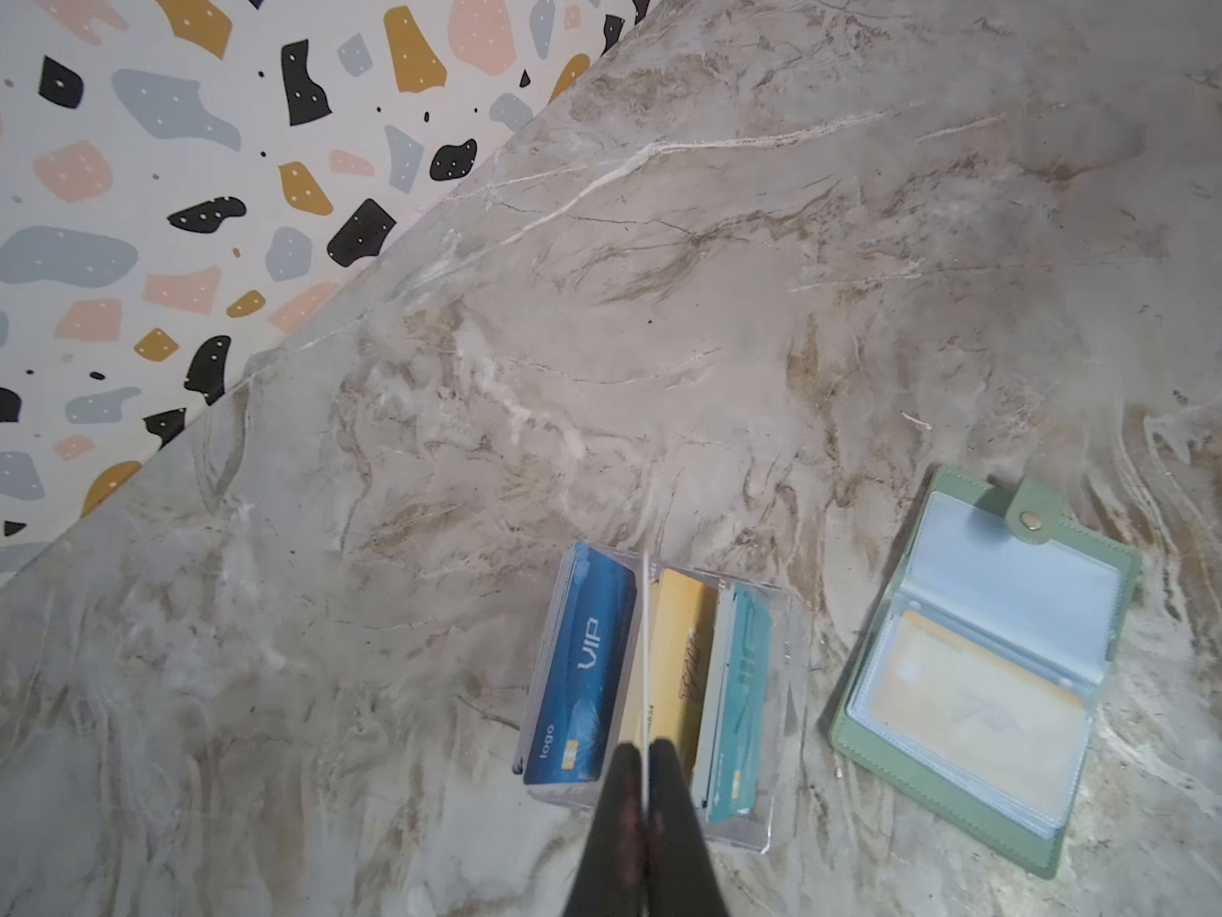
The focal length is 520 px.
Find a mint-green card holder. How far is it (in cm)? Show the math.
Location: (969, 701)
Edge pixels: (938, 812), (1058, 493)
Span in the image = sqrt((1058 - 938)**2 + (812 - 493)**2) = 341 px
True span ~ 16.0 cm
Distance = focal length * true span / span in the image = 520 * 16.0 / 341 = 24.4 cm
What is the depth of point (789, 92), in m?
0.420
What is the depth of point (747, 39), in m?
0.449
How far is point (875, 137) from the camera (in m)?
0.392
